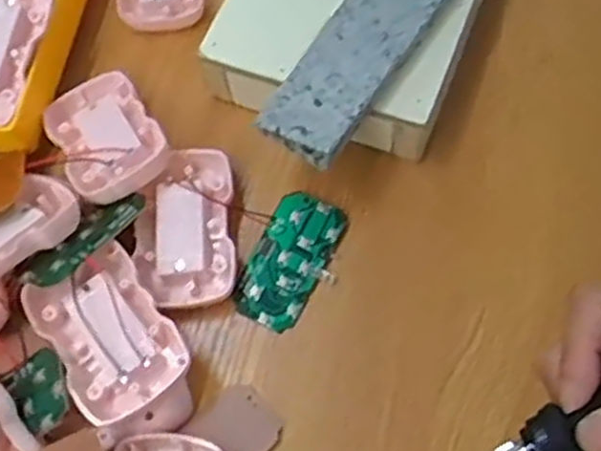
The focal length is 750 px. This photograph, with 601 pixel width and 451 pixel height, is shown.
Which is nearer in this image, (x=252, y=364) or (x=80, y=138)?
(x=252, y=364)

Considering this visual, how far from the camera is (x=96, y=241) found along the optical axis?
0.387 meters

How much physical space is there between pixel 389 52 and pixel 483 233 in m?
0.113

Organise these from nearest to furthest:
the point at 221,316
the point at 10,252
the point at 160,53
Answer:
the point at 10,252 → the point at 221,316 → the point at 160,53

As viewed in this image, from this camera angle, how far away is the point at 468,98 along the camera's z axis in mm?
452

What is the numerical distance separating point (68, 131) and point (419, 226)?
0.210 meters

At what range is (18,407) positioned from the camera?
36.3 cm

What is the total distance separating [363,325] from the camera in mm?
397

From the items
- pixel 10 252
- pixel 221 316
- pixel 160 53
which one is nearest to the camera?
pixel 10 252

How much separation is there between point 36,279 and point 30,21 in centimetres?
15.6

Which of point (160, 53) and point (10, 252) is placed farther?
point (160, 53)

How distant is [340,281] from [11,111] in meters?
0.213

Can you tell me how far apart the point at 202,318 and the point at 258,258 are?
0.144 feet

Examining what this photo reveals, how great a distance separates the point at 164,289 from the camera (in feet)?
1.346

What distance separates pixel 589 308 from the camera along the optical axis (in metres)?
0.284

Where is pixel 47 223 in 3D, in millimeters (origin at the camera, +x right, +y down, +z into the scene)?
(-127, -1, 379)

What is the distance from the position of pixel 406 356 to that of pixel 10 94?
267 millimetres

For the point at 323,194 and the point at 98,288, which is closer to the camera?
the point at 98,288

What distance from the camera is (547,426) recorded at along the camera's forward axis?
283 mm

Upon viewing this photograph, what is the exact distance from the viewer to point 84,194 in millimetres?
406

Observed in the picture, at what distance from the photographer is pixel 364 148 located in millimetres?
437

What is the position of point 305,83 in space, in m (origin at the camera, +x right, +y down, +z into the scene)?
(0.002, -0.074, 0.388)

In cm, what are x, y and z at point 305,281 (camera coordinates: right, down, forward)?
(0.3, 3.0, 40.4)
